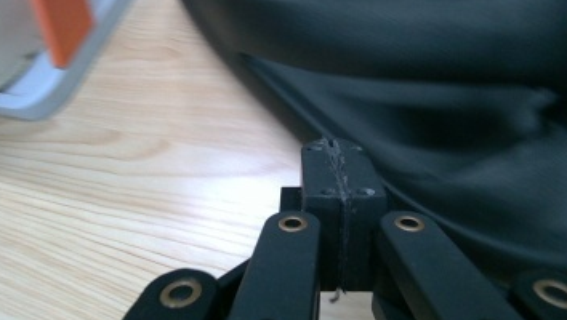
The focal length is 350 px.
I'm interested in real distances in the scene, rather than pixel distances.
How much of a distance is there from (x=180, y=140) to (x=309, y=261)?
0.447ft

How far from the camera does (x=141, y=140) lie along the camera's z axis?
0.19m

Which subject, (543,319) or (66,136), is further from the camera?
(66,136)

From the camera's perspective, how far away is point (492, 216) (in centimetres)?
10.6

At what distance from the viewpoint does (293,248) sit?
0.215 ft

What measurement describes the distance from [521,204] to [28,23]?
271mm

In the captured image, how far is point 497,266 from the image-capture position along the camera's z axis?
0.332ft

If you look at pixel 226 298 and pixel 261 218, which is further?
pixel 261 218

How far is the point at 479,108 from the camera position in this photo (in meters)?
0.13

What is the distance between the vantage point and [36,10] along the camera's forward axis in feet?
0.64

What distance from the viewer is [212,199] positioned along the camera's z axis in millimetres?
162

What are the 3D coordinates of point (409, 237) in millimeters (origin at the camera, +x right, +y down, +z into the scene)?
(25, 15, 67)

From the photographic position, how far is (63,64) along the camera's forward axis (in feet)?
0.69

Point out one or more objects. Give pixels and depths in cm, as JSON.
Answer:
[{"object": "black sandal", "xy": [458, 109], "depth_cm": 12.9}]

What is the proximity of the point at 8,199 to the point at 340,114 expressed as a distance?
7.22 inches

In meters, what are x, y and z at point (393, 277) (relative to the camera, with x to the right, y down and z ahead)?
(0.021, 0.023, 0.066)

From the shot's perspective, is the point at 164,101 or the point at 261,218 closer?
the point at 261,218

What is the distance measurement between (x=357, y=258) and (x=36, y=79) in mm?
228
